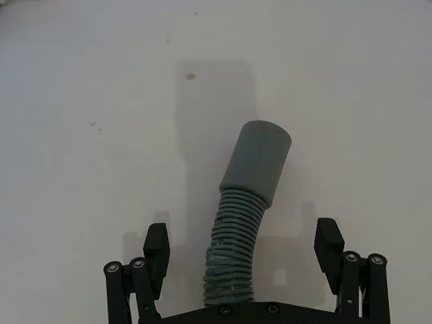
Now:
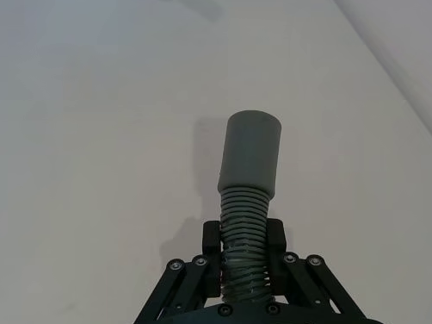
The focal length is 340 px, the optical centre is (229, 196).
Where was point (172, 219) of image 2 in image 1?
[119, 253]
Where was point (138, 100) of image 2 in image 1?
[16, 116]
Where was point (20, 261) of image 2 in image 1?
out of view
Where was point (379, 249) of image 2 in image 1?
[392, 182]
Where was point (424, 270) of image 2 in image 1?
out of view
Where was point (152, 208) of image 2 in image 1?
[88, 250]
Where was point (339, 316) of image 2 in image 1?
on the gripper
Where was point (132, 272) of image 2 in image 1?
out of view
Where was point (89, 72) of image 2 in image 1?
out of view
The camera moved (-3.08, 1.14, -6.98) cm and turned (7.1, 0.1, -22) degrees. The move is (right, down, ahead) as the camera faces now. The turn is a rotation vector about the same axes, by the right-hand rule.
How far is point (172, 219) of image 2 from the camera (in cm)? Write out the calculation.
Match in image 1: (119, 253)
Lens distortion: small
Corrected for the turn = (119, 253) rotated by (-7.1, -0.1, 22) degrees = (94, 249)
Parallax in x = 94 - 172 = -78 px
Pixels from centre = 94 - 229 = -135 px
Depth = (focal length × move right - pixels from centre × move ahead) / parallax = (340 × (-3.08) - (-135) × (-6.98)) / (-78) = (-1047.2 - 942.3) / (-78) = -1989.5 / (-78) = 25.5 cm
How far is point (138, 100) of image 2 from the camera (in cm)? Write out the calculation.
Match in image 1: (16, 116)
Lens distortion: small
Corrected for the turn = (16, 116) rotated by (-7.1, -0.1, 22) degrees = (59, 87)
Parallax in x = 59 - 138 = -79 px
Pixels from centre = 59 - 229 = -170 px
Depth = (focal length × move right - pixels from centre × move ahead) / parallax = (340 × (-3.08) - (-170) × (-6.98)) / (-79) = (-1047.2 - 1186.6) / (-79) = -2233.8 / (-79) = 28.3 cm
